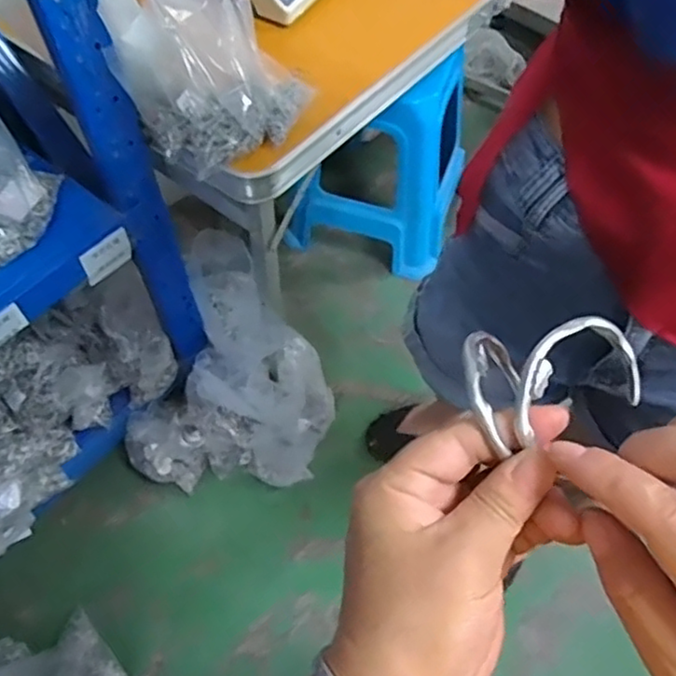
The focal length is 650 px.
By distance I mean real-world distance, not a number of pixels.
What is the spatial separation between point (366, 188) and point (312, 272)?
0.396m

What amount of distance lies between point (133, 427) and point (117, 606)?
13.18 inches

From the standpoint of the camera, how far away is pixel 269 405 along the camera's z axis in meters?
1.262

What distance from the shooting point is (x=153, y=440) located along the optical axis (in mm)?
1287

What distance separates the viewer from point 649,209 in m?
0.433

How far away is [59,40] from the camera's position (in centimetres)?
73.2

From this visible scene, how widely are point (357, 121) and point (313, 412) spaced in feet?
1.995

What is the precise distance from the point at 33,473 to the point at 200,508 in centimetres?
32.2

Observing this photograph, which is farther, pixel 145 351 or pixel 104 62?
pixel 145 351

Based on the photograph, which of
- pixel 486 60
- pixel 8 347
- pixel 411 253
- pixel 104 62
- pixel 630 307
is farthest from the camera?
pixel 486 60

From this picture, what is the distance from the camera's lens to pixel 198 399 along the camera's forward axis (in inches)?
51.22

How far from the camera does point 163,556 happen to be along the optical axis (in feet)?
4.150

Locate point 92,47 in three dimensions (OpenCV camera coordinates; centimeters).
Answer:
(-29.2, -34.6, 76.5)

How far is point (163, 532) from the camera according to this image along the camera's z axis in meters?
1.286

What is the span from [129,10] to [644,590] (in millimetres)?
797

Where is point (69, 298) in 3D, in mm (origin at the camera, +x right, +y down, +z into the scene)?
(-499, -73, 1198)

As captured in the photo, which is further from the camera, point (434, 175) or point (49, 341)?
point (434, 175)

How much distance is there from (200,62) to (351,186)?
99.2 cm

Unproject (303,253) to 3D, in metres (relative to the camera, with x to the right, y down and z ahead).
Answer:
(-0.084, -0.207, 1.571)

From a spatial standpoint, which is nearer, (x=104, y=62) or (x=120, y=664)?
(x=104, y=62)

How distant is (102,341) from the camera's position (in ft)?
4.088

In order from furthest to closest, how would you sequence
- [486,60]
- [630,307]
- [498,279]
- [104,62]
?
[486,60] → [104,62] → [498,279] → [630,307]

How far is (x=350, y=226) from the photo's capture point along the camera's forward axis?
1556 millimetres
